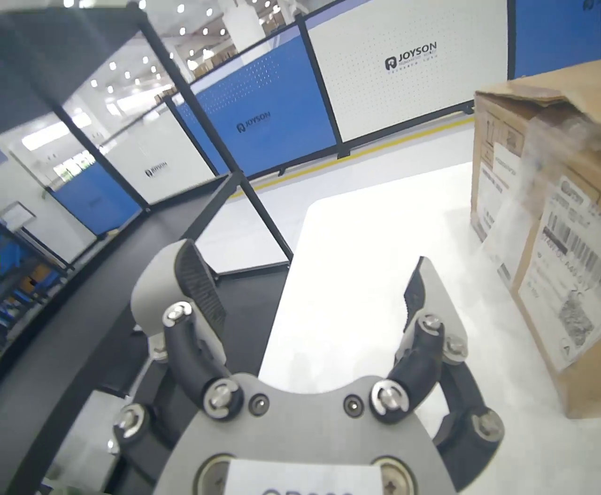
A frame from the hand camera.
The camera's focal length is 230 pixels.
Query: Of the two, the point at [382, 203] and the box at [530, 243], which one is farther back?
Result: the point at [382, 203]
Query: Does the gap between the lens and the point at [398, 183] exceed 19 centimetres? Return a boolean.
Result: true
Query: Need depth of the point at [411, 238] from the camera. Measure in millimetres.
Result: 328 millimetres
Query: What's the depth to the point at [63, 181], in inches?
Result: 106.7 inches
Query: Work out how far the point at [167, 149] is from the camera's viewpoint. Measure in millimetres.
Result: 2666 millimetres
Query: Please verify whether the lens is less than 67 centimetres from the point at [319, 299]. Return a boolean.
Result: true
